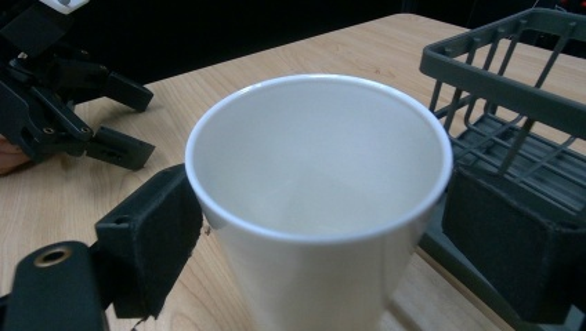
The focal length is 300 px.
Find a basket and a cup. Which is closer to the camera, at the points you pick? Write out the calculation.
Basket: pixel (512, 90), depth ≈ 10.1 cm
Cup: pixel (318, 186), depth ≈ 12.7 cm
Depths: 10.1 < 12.7
Answer: basket
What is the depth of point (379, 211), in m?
0.117
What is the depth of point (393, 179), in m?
0.106
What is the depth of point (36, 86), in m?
0.199
